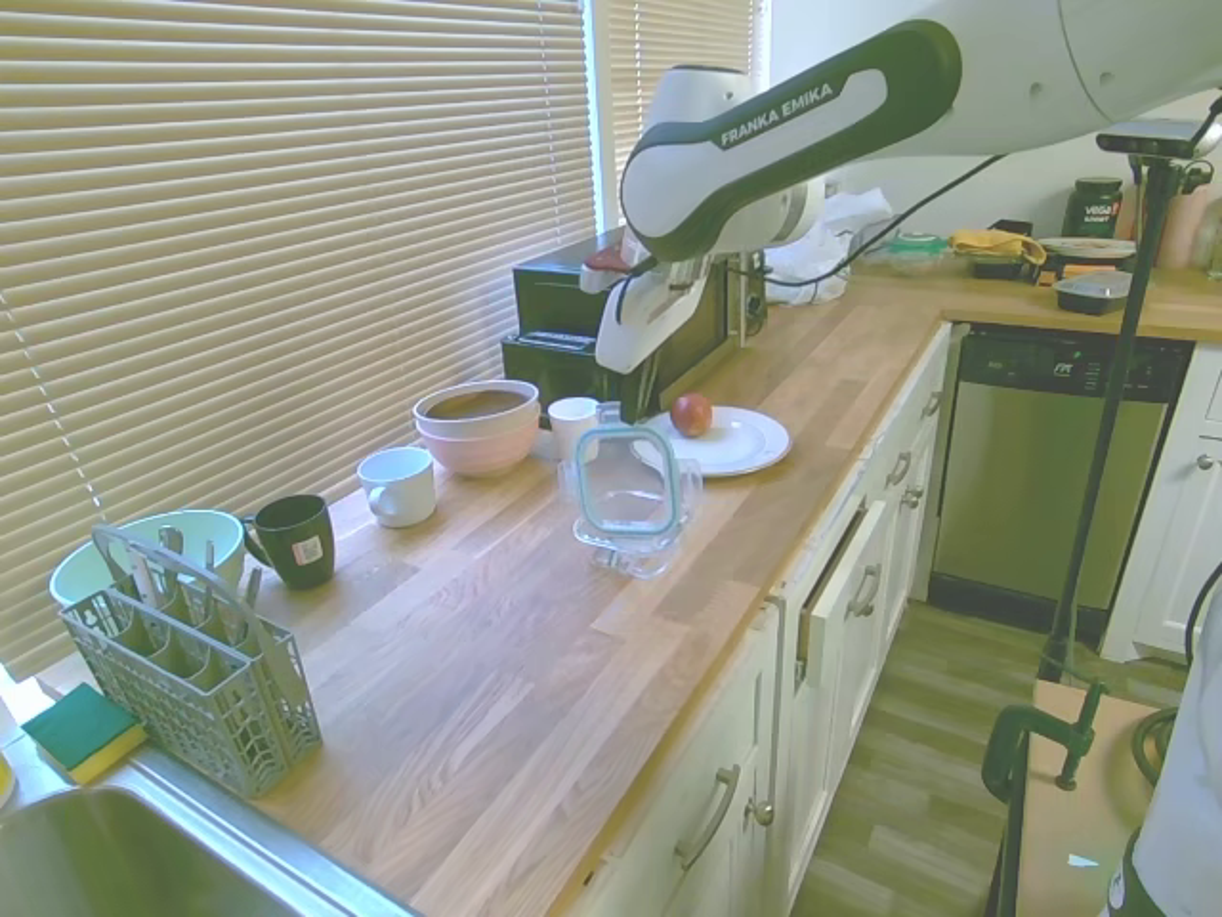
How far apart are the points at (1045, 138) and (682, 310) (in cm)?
38.8
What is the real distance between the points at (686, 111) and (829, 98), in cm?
19.5
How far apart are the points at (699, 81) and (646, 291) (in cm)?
17.2
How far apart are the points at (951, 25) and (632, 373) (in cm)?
42.8
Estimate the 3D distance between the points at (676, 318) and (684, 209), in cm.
24.4
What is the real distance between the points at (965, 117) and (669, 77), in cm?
27.8
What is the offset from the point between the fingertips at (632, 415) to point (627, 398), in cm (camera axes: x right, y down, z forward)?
-0.7, -1.7, -2.1
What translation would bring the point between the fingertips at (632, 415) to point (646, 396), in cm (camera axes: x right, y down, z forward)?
1.4, -1.9, -1.9
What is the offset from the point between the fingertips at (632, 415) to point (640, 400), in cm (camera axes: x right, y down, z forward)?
0.7, -1.5, -2.8
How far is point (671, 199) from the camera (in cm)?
53.3
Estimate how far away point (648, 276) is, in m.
0.688
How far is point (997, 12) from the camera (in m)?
0.404
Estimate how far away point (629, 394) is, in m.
0.800
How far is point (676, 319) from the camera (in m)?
0.775
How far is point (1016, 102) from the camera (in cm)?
41.5
